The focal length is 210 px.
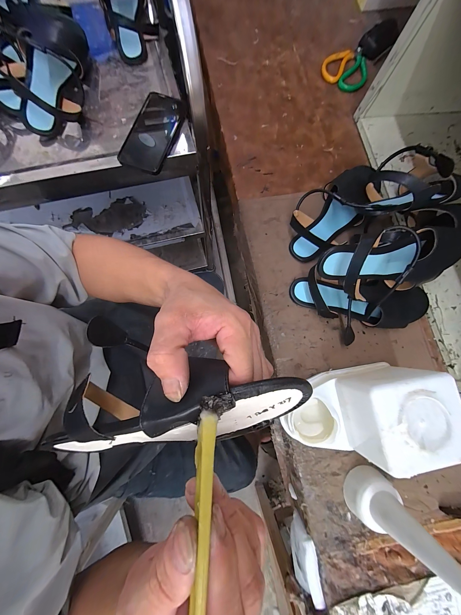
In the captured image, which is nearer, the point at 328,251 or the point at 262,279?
the point at 328,251

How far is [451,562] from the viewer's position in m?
0.215

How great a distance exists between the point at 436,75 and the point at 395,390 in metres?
0.582

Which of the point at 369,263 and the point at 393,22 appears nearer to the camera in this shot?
the point at 369,263

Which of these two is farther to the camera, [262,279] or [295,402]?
[262,279]

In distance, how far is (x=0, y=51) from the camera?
1.319 ft

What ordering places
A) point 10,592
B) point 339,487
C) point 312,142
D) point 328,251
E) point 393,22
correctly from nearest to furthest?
point 10,592 < point 328,251 < point 339,487 < point 312,142 < point 393,22

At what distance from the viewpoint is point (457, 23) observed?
0.335m

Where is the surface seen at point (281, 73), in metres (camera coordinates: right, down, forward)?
(0.115, -0.529, 0.485)

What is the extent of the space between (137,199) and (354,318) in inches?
27.69

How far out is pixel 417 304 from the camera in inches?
14.58

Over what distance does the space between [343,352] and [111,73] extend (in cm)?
70.2

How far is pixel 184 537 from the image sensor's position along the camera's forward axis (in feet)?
0.328

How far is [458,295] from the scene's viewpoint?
0.400 meters

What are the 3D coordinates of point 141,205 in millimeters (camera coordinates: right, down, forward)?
(-284, -323, 683)

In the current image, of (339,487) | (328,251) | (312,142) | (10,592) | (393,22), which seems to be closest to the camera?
(10,592)

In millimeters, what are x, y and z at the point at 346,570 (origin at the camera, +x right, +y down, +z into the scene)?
(168, 382, 312)

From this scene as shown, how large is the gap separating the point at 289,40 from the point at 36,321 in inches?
30.38

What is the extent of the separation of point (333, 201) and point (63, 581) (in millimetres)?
630

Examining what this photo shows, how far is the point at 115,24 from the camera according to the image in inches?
16.26

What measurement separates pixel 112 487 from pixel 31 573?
0.239 meters

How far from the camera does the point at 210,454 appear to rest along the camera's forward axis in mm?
116

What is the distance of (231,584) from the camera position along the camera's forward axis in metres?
0.095
